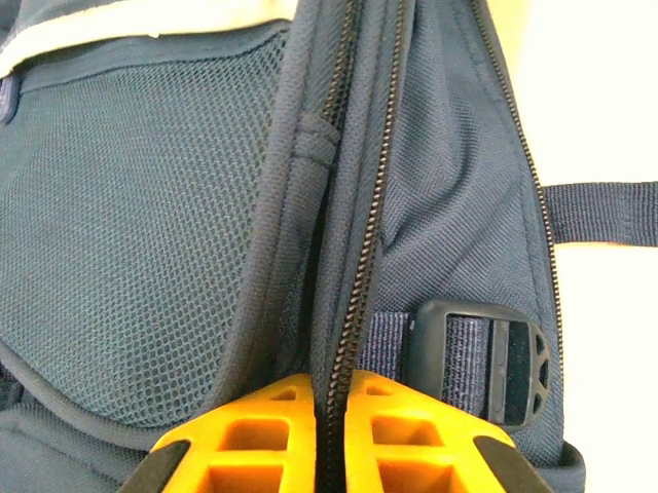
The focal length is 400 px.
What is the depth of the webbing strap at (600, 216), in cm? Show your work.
Physical size ≈ 2.1 cm
Edges: (600, 183), (600, 241)
Size in pixels = 241 - 183 = 58 px
Depth = focal length × physical size / size in pixels = 400 × 2.1 / 58 = 14.5 cm
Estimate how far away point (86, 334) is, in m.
0.10
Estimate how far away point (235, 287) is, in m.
0.09
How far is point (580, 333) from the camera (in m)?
0.14
